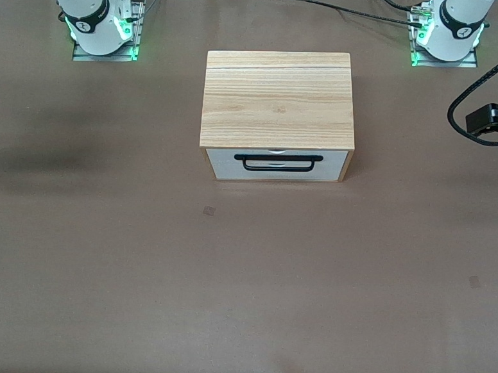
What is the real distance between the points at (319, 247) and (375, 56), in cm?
62.3
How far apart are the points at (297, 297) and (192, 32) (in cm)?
86.8
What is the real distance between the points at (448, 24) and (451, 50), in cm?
9.4
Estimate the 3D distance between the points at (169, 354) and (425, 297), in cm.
63.9
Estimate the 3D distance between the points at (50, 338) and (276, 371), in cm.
55.0
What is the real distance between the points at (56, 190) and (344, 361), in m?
0.873
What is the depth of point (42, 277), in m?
1.055
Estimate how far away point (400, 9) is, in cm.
131.7
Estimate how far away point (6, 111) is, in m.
1.213
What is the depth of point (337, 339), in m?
1.007
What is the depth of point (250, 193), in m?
1.128
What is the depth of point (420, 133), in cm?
118.3
